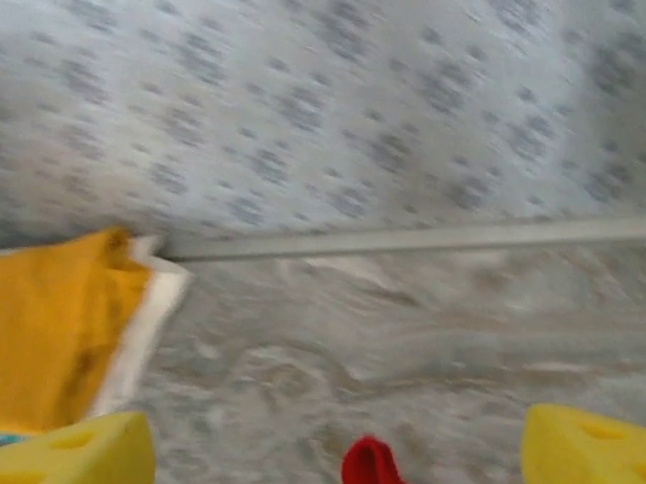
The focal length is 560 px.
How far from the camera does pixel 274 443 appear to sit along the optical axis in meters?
0.477

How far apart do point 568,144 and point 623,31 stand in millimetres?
105

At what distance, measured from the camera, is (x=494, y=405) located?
1.415ft

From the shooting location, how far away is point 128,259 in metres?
0.622

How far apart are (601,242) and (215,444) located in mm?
382

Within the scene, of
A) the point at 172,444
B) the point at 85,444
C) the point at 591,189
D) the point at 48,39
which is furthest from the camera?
the point at 172,444

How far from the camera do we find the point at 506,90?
15.59 inches

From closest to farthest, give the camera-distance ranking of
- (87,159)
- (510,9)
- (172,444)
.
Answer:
1. (510,9)
2. (172,444)
3. (87,159)

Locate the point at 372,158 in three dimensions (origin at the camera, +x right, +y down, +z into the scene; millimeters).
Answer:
(44, -74, 484)

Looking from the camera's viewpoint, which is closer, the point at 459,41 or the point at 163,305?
the point at 459,41

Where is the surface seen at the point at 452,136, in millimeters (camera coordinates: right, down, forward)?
(105, -85, 446)

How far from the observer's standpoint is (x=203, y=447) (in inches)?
19.59

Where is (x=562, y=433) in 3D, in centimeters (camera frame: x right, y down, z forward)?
(3.4, 2.7, 7.9)

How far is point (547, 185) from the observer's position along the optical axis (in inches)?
18.71

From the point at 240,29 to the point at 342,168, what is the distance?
0.161 metres

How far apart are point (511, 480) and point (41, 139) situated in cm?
51.1

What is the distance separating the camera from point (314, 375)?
1.637 feet

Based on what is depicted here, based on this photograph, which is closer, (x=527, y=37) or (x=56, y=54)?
(x=527, y=37)

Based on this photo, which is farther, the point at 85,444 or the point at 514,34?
the point at 514,34

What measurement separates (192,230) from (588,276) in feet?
1.371

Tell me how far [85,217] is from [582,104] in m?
0.543

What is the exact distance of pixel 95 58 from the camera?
43.6cm

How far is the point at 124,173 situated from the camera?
566 millimetres
